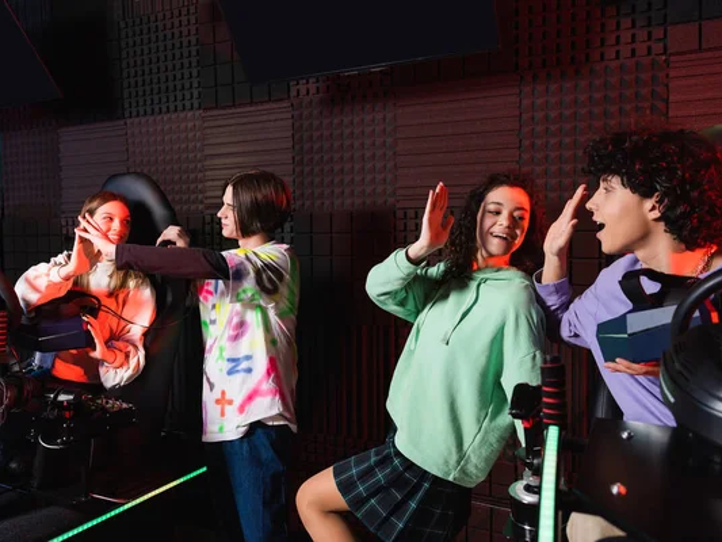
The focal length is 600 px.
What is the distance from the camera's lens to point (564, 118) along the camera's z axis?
245cm

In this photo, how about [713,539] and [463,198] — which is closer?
[713,539]

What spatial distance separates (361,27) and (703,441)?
2.26 m

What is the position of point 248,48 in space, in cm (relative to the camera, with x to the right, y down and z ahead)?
(-55, -108, 292)

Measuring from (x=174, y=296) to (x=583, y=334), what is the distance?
1.78m

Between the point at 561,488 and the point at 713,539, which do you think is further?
the point at 561,488

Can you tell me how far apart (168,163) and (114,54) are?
78 cm

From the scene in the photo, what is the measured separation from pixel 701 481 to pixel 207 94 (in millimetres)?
3076

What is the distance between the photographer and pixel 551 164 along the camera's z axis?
97.5 inches

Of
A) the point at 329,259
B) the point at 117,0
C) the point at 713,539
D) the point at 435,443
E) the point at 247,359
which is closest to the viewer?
the point at 713,539

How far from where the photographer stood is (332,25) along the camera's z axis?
2.66 metres

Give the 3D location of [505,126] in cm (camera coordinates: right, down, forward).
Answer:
(61, -61, 256)

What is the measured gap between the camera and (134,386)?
270 cm

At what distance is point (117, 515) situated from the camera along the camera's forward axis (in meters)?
2.46

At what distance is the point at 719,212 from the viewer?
1527 mm

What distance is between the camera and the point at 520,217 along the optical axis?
1992 mm

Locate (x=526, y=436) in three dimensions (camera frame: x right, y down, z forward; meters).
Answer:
(0.31, 0.31, 1.13)

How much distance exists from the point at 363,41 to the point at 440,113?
0.46 metres

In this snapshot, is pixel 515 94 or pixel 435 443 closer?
pixel 435 443

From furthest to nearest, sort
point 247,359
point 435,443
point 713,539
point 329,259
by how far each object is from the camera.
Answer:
point 329,259
point 247,359
point 435,443
point 713,539

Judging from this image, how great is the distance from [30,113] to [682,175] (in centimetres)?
391

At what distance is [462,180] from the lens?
266 cm

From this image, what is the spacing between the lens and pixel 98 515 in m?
2.39
